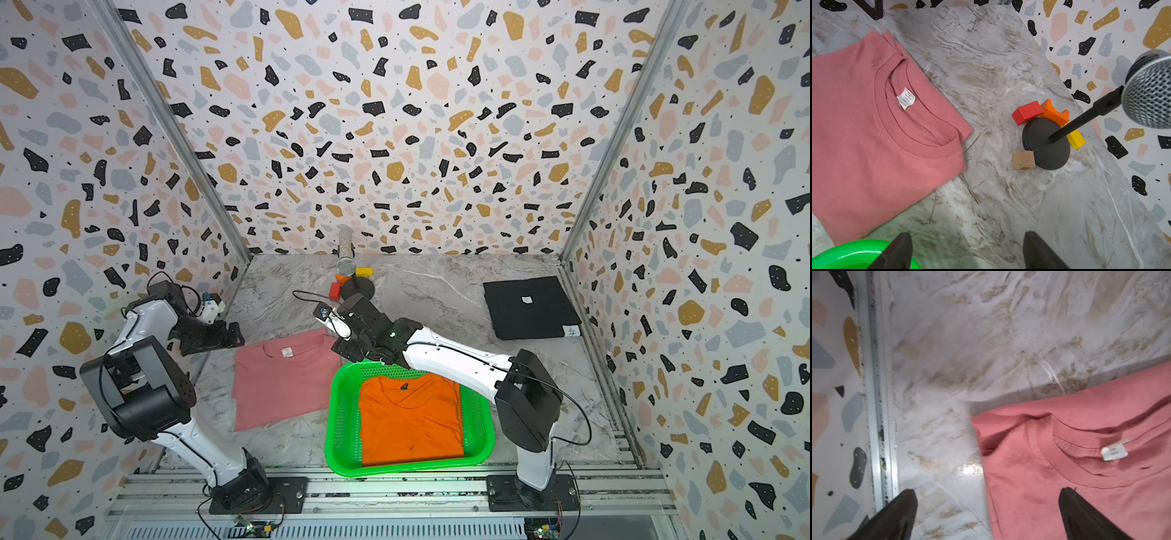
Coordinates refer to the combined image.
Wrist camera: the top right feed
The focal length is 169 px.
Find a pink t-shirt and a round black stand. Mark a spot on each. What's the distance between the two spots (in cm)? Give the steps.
Pink t-shirt: pixel (848, 138), depth ≈ 26.4 cm
Round black stand: pixel (1045, 143), depth ≈ 34.9 cm
Gap across the image ≈ 34.7 cm
Depth gap = 34.9 − 26.4 = 8.5 cm
Distance = √(gap across the image² + depth gap²) = √(34.7² + 8.5²) = 35.7 cm
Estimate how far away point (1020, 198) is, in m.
0.314
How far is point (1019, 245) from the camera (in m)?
0.284
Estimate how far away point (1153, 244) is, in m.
0.367
